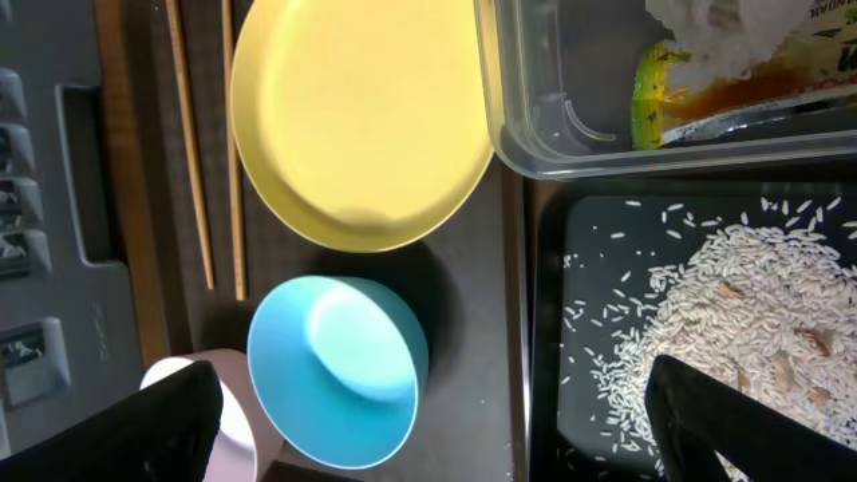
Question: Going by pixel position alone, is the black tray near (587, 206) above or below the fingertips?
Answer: Above.

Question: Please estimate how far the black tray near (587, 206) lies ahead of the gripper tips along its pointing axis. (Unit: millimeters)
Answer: 148 mm.

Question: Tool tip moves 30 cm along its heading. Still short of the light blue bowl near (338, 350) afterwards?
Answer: No.

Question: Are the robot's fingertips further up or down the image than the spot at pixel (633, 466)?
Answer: Up.

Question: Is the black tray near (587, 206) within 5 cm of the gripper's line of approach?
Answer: No.

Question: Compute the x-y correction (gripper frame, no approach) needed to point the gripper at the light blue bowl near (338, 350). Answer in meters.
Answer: 0.062 m left, then 0.128 m down.

